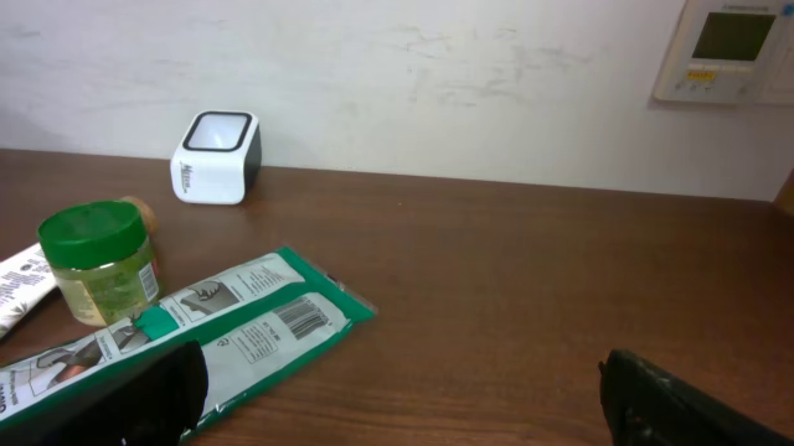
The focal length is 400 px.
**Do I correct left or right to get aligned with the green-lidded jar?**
left

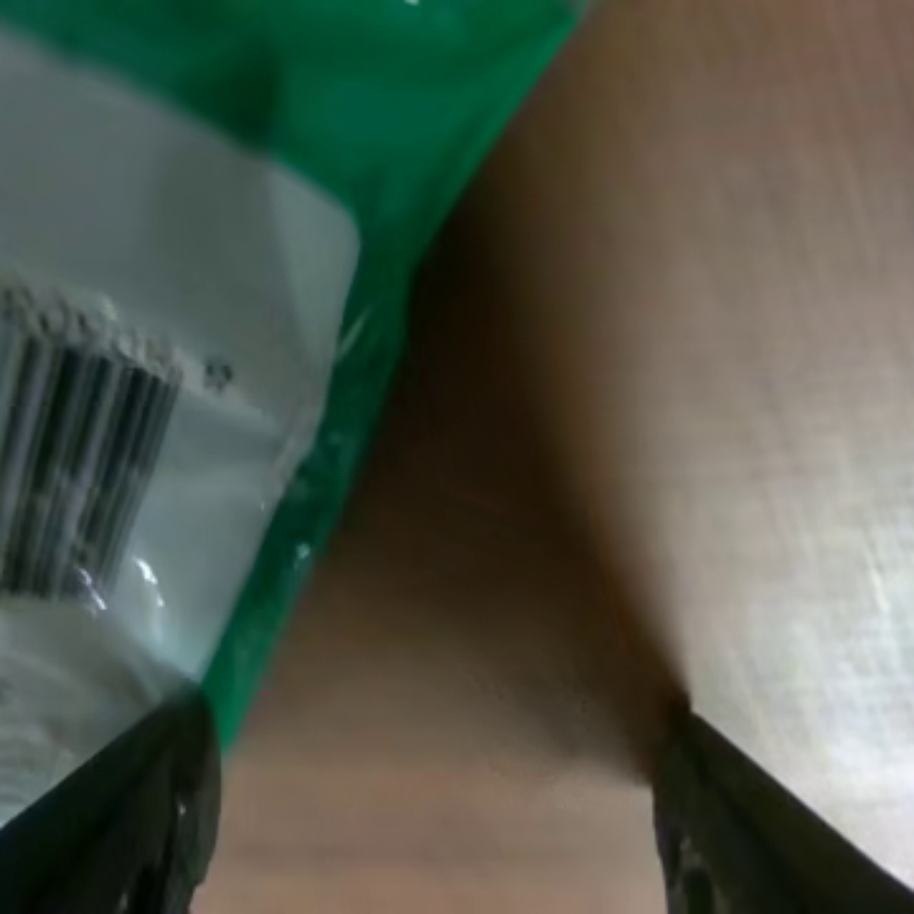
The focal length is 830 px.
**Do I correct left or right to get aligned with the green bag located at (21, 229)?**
left

